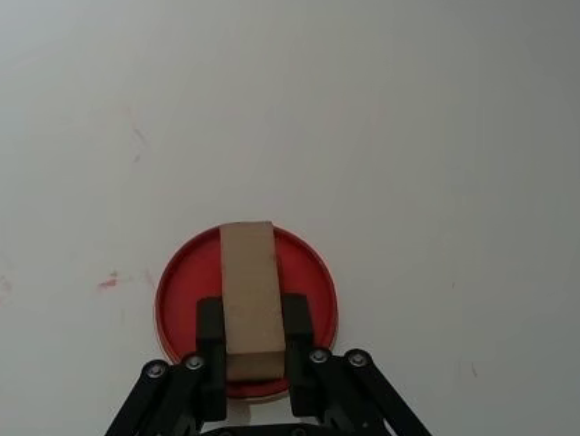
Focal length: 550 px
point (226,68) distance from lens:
27 centimetres
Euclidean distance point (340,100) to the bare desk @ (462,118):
6 centimetres
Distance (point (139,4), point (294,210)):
15 centimetres
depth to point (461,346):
20 centimetres
